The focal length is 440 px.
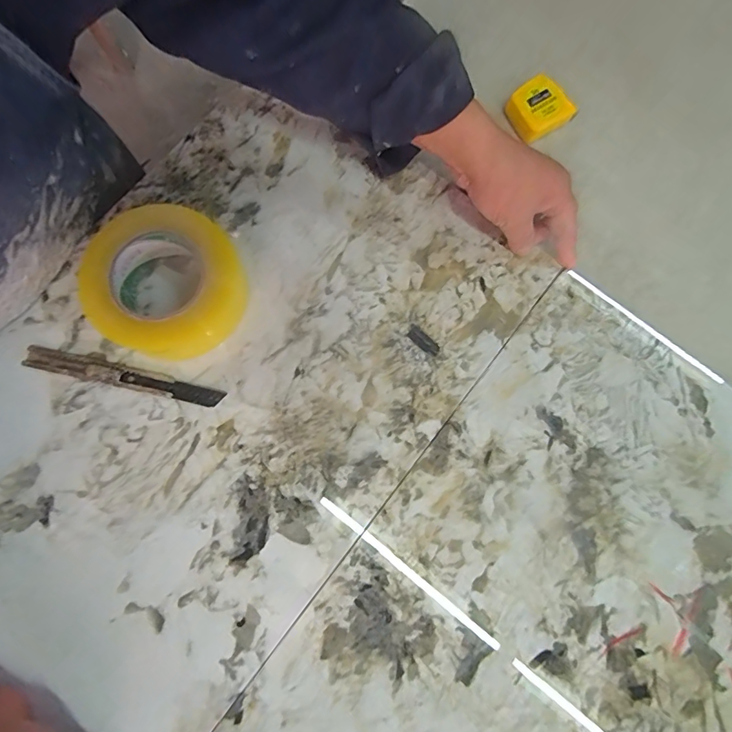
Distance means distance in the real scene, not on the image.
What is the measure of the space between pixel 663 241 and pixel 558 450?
0.242 m

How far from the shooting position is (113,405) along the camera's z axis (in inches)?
15.73

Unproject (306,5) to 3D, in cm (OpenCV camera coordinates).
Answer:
(-4.4, -26.4, 32.0)

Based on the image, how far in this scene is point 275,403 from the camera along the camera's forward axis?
40.4cm

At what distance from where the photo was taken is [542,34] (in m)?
0.521

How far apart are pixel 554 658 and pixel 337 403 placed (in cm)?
28.4

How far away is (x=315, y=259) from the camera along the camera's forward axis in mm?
437

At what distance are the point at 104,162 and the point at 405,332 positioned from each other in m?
0.352

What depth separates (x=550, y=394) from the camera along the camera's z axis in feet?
1.351

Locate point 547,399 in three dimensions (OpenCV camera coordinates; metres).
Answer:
(0.170, 0.031, 0.411)

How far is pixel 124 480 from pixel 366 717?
0.285m

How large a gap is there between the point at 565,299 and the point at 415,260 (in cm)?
15.4

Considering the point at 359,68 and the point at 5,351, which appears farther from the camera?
the point at 5,351

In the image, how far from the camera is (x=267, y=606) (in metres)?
0.370

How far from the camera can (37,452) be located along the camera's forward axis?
39.1 cm

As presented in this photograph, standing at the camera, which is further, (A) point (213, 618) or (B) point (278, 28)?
(A) point (213, 618)

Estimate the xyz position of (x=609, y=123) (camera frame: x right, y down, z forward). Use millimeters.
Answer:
(274, -272, 490)

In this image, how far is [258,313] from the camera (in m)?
0.420

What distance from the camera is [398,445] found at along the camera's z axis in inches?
15.71

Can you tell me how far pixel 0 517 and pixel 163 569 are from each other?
0.150 meters
